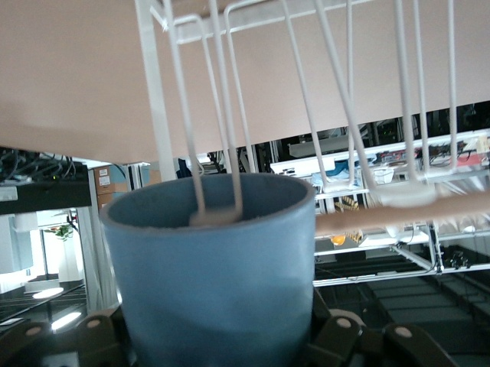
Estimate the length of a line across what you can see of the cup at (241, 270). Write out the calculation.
True size ≈ 6.7 cm
Edges: (114, 270), (313, 270)
Size in the image = 313 − 114 = 199 px
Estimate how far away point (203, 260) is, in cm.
8.2
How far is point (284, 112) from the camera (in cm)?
57.4
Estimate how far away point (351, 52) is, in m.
0.34
